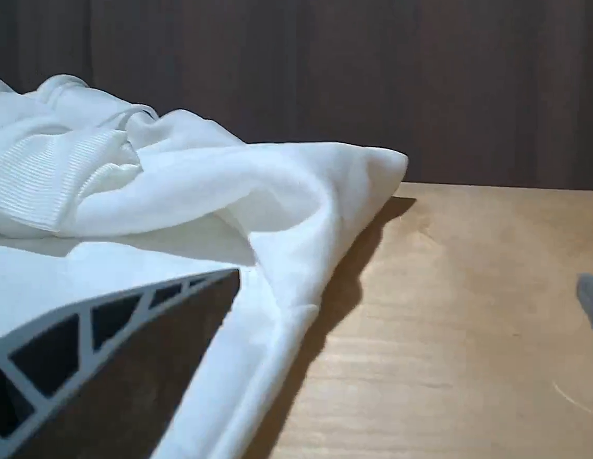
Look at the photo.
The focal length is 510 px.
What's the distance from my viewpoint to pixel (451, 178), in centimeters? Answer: Pixel (451, 178) sits about 98.1 cm away.
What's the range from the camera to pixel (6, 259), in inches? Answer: It's about 11.5 in away.
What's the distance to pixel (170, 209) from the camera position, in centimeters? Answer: Close to 28.4 cm.
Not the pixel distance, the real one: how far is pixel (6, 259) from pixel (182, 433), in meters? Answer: The distance is about 0.190 m.
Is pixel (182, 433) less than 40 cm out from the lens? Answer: yep
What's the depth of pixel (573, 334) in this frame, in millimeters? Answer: Its depth is about 208 mm.
